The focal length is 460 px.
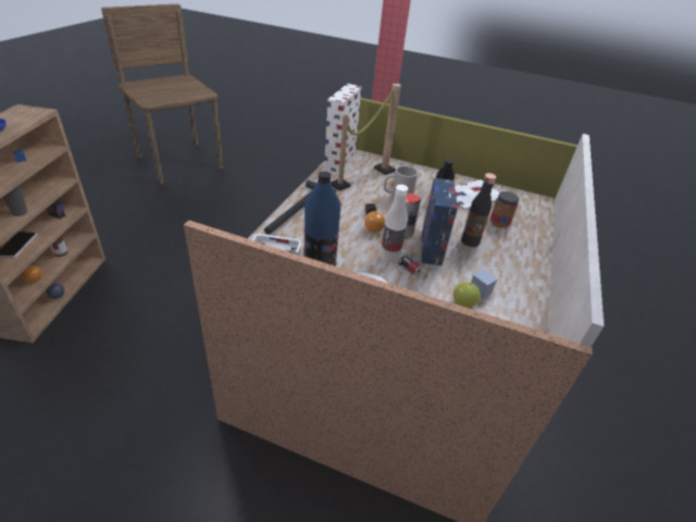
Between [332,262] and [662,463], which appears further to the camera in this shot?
[662,463]

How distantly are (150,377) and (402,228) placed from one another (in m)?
1.092

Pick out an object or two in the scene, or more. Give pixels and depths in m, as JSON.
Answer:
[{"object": "bottle", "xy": [479, 213], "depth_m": 1.341}, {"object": "box", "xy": [438, 221], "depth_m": 1.238}, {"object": "jar", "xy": [504, 209], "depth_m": 1.466}, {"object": "block", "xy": [484, 283], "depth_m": 1.208}]

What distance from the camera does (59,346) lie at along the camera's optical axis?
1747 millimetres

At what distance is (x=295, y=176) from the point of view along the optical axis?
2.900 meters

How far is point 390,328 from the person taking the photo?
3.299 feet

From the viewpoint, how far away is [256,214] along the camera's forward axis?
99.88 inches

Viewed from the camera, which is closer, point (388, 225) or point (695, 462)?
point (388, 225)

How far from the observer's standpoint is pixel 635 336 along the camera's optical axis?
6.688ft

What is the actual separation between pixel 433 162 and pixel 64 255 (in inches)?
62.00

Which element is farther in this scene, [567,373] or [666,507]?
[666,507]

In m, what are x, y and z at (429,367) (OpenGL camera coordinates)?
(0.182, -0.238, -1.031)

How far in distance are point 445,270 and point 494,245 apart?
22.5 cm

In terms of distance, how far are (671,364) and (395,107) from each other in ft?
5.161

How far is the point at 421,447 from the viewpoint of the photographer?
4.005 feet

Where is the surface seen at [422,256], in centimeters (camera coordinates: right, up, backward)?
(21.7, 1.4, -133.7)

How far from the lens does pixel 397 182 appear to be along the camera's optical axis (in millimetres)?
1544

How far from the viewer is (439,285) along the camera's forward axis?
1.265 m
